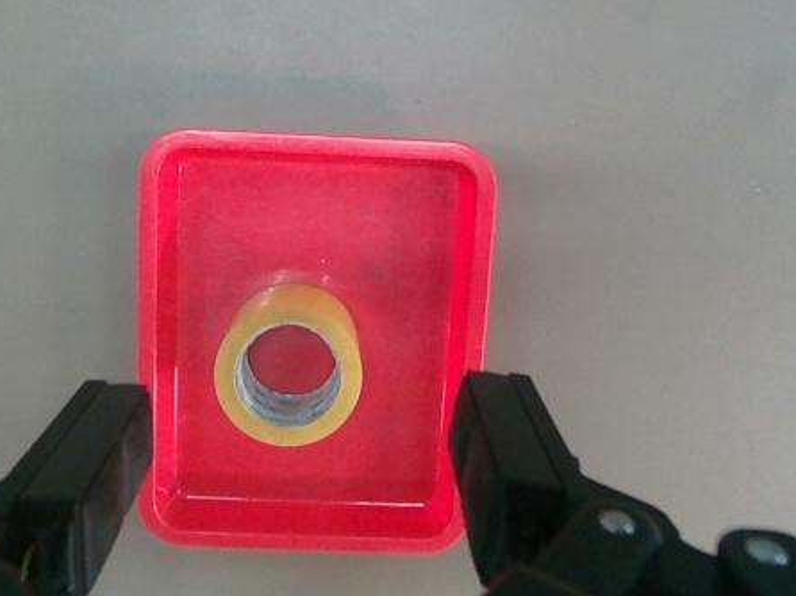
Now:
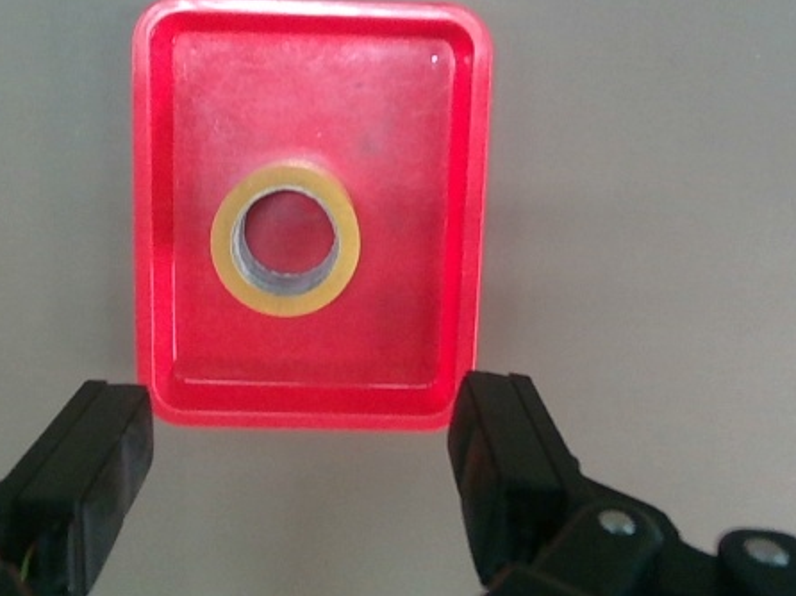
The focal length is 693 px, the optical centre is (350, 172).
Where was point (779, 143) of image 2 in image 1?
[779, 274]
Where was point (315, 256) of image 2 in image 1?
[317, 385]
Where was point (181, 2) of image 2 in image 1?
[190, 134]
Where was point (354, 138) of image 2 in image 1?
[358, 264]
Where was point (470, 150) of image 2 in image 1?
[473, 283]
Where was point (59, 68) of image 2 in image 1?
[66, 190]
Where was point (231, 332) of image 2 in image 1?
[232, 451]
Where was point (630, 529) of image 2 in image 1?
on the gripper
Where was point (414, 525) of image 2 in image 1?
out of view
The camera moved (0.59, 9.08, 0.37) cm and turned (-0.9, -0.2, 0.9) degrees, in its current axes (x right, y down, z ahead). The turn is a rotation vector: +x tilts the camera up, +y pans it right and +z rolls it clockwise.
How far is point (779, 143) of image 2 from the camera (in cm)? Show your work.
In image 1: (779, 274)
Lens distortion: small
Without the rotation = (779, 274) rotated by (0.9, 0.2, -0.9) degrees = (783, 256)
Parallax in y = 256 - 143 = 113 px
Pixels from centre = 256 - 172 = 84 px
Depth = (focal length * move down - pixels from centre * move ahead) / parallax = (693 * 9.08 - 84 * 0.37) / 113 = (6292.44 - 31.08) / 113 = 6261.36 / 113 = 55.4 cm
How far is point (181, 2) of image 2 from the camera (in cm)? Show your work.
In image 1: (190, 134)
Lens distortion: small
Without the rotation = (190, 134) rotated by (0.9, 0.2, -0.9) degrees = (192, 126)
Parallax in y = 126 - 2 = 124 px
Pixels from centre = 126 - 172 = -46 px
Depth = (focal length * move down - pixels from centre * move ahead) / parallax = (693 * 9.08 - (-46) * 0.37) / 124 = (6292.44 - (-17.02)) / 124 = 6309.46 / 124 = 50.9 cm
